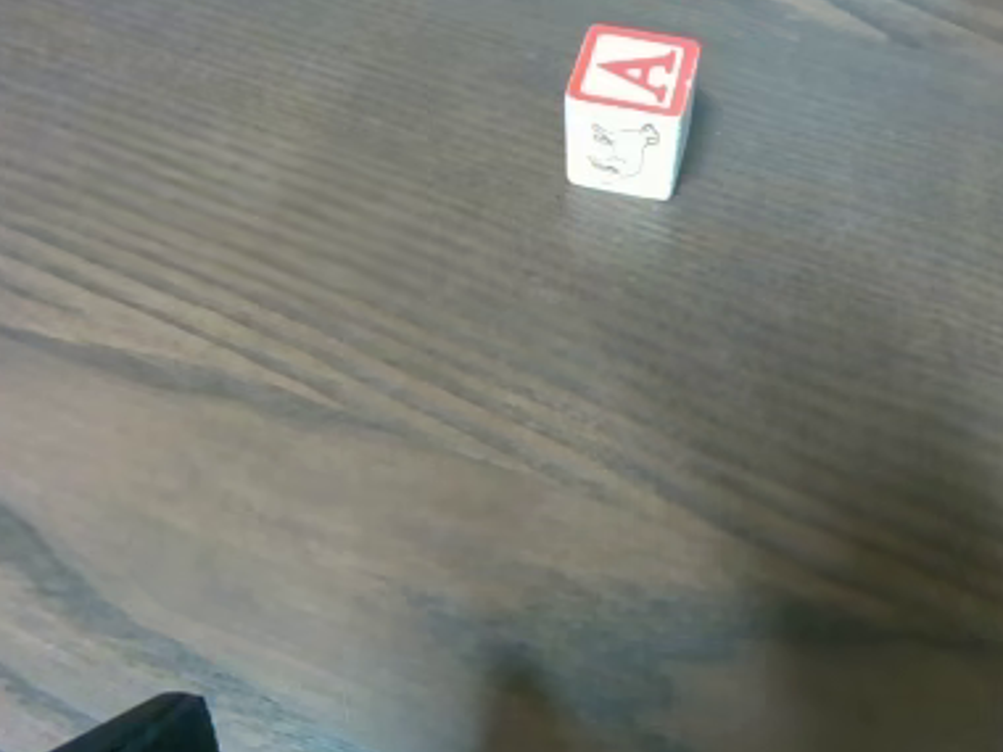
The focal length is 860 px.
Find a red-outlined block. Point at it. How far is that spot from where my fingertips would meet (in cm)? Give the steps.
Where the fingertips would meet: at (594, 743), depth ≈ 9.5 cm
Red-outlined block: at (634, 69), depth ≈ 22.1 cm
Ahead = object depth - fingertip depth = 22.1 - 9.5 = 12.6 cm
Right of the fingertips ≈ 0.9 cm
Down from the fingertips ≈ -12.9 cm
Distance = sqrt(ahead^2 + right^2 + down^2) = sqrt(12.6^2 + 0.9^2 + (-12.9)^2) = 18.1 cm
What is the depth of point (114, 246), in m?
0.23
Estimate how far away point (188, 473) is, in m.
0.20
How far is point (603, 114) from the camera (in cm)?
21.8
